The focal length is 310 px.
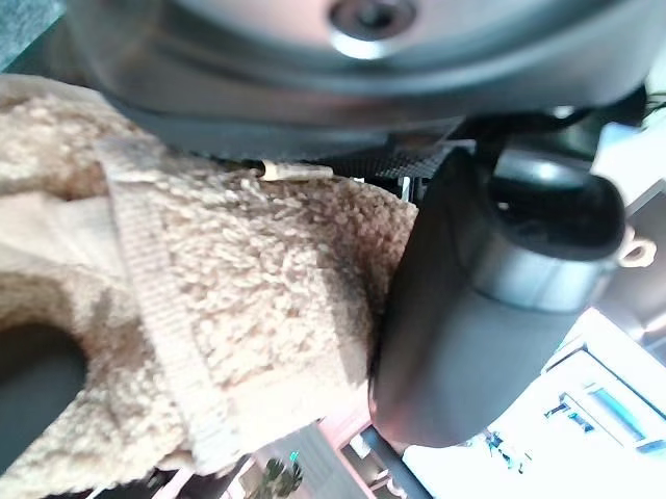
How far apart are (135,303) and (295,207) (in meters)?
0.044

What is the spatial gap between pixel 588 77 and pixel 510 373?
0.178ft

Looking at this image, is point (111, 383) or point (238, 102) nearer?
point (238, 102)

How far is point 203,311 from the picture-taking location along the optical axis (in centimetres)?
7.4

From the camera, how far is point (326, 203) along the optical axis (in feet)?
0.252

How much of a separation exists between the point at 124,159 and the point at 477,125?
7.4 cm

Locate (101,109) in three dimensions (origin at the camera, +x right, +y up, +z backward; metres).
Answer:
(-0.057, 0.035, -0.070)

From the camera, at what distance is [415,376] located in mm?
72

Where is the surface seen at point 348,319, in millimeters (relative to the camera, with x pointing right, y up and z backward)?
(-1, -14, -76)

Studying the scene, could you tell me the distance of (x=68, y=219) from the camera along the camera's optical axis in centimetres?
6.7

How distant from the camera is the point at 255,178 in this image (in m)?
0.072

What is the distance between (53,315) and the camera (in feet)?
0.244

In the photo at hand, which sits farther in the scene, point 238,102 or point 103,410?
point 103,410

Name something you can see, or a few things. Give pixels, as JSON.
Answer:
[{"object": "cloth", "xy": [209, 313]}]

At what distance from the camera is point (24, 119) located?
6.9 centimetres

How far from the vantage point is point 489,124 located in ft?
0.179

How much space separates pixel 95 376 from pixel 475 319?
0.087m
